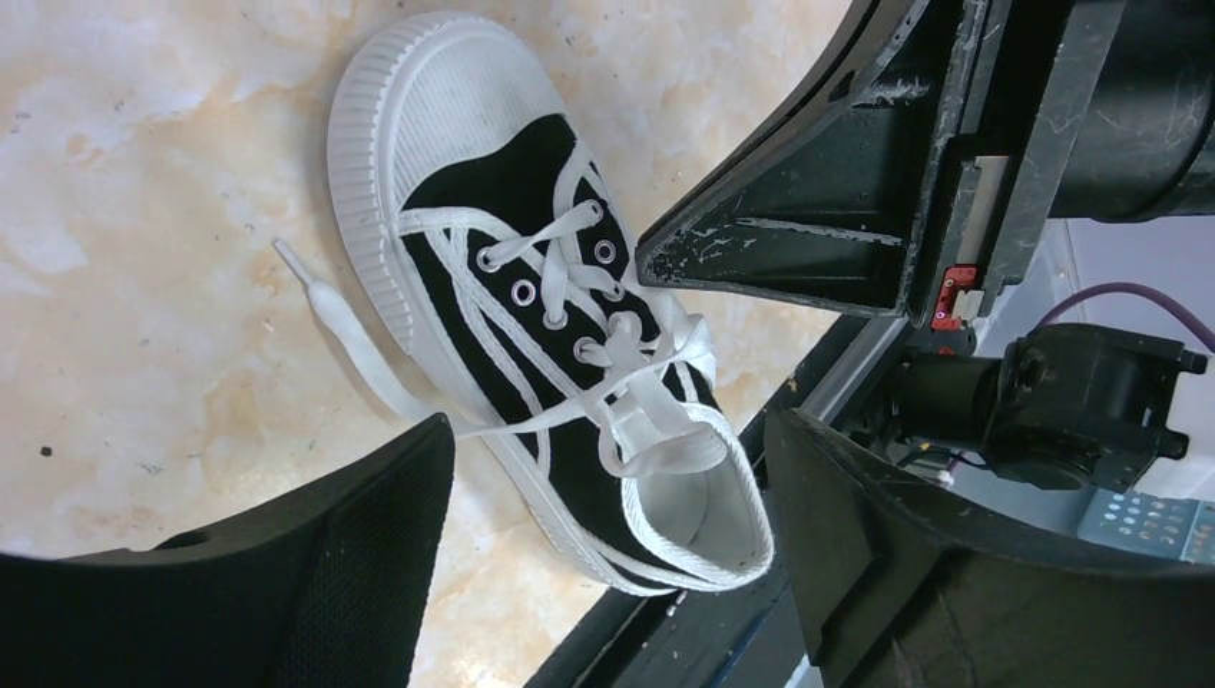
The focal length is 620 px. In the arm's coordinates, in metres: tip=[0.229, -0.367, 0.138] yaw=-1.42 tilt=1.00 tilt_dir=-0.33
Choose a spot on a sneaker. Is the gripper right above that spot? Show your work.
Sneaker: at (568, 351)
Going straight down, the gripper lands at: (478, 393)
Gap right in the image ≈ 0.022 m
Gap up in the image ≈ 0.015 m
Image right, in the arm's axes = (cos(yaw), sin(yaw)) = (cos(-1.42), sin(-1.42)) = (0.150, -0.989)
Image up, in the arm's axes = (-sin(yaw), cos(yaw)) = (0.989, 0.150)
Move = gap right × image right + gap up × image up = 0.022 × (0.150, -0.989) + 0.015 × (0.989, 0.150) = (0.018, -0.020) m
New position = tip + move = (0.229, -0.367) + (0.018, -0.020) = (0.247, -0.387) m
Length of the move = √(0.018² + (-0.020)²) = 0.027 m
Lined up (within 0.02 m)? 0.027 ≥ 0.02, so no
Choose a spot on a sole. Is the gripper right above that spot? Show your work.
Sole: at (390, 60)
Going straight down, the gripper lands at: (478, 393)
Gap right in the image ≈ -0.031 m
Gap up in the image ≈ 0.107 m
Image right, in the arm's axes = (cos(yaw), sin(yaw)) = (cos(-1.42), sin(-1.42)) = (0.150, -0.989)
Image up, in the arm's axes = (-sin(yaw), cos(yaw)) = (0.989, 0.150)
Move = gap right × image right + gap up × image up = -0.031 × (0.150, -0.989) + 0.107 × (0.989, 0.150) = (0.101, 0.047) m
New position = tip + move = (0.229, -0.367) + (0.101, 0.047) = (0.330, -0.320) m
Length of the move = √(0.101² + 0.047²) = 0.111 m
Lined up (within 0.02 m)? 0.111 ≥ 0.02, so no
